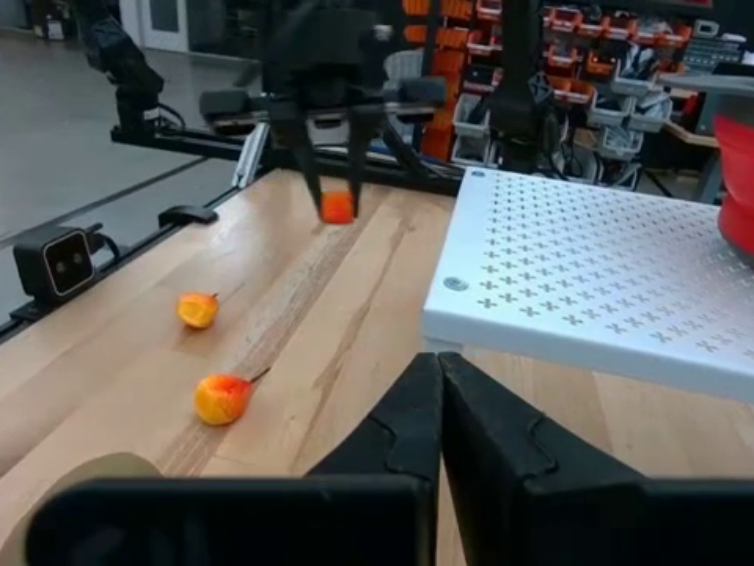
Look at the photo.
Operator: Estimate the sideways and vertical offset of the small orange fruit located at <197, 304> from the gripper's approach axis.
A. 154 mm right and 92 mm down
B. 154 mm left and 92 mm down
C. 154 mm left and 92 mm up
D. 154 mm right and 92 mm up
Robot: B
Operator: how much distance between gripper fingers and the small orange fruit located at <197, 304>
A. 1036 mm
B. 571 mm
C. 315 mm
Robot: C
